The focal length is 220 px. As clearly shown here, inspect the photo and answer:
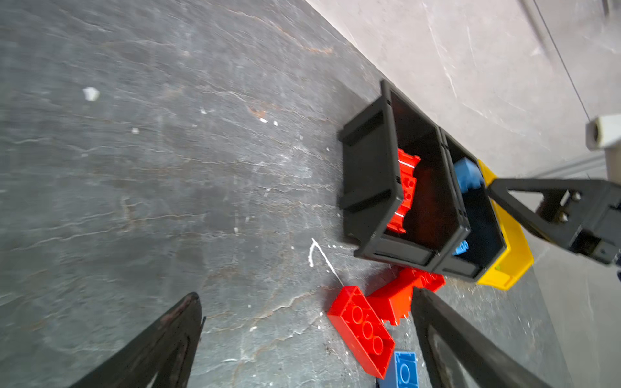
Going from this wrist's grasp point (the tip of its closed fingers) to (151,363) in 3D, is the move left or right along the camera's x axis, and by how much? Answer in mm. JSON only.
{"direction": "left", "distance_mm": 48}

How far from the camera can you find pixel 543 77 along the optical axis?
46.9 cm

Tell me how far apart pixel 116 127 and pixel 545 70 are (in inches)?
28.53

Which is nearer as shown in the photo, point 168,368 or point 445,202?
point 168,368

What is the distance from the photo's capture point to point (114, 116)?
15.5 centimetres

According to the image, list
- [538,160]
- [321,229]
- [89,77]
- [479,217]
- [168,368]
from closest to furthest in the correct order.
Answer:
1. [168,368]
2. [89,77]
3. [321,229]
4. [479,217]
5. [538,160]

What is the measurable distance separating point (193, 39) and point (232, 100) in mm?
67

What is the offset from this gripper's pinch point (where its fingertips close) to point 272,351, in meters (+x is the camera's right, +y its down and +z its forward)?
(-0.027, 0.066, 0.068)

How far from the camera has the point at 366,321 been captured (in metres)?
0.19

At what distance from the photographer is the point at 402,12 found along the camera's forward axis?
401 mm

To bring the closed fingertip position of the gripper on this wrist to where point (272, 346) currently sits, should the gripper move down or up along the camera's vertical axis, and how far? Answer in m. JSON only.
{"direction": "down", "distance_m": 0.063}

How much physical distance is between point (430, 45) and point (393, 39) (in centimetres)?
7.7

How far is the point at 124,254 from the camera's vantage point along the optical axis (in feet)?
0.44

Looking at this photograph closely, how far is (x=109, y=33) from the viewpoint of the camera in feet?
0.56

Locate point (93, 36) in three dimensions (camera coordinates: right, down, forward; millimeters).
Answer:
(-165, -104, 164)

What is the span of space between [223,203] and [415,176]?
0.820 feet

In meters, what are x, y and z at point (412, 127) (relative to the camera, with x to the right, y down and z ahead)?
(0.139, -0.072, 0.294)

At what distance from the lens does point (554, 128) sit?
0.57 m

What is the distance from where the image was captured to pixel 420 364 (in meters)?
0.24

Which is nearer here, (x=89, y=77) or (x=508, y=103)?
(x=89, y=77)

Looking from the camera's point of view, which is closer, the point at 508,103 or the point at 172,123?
the point at 172,123

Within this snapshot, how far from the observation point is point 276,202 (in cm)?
20.6

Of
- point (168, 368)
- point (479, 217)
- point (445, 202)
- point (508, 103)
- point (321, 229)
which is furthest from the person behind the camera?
point (508, 103)

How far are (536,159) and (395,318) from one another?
2.591 feet

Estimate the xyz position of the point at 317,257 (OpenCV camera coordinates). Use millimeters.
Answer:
(7, 67, 212)

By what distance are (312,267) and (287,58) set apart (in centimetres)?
24.6

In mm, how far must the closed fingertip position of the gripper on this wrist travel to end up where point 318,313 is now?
114
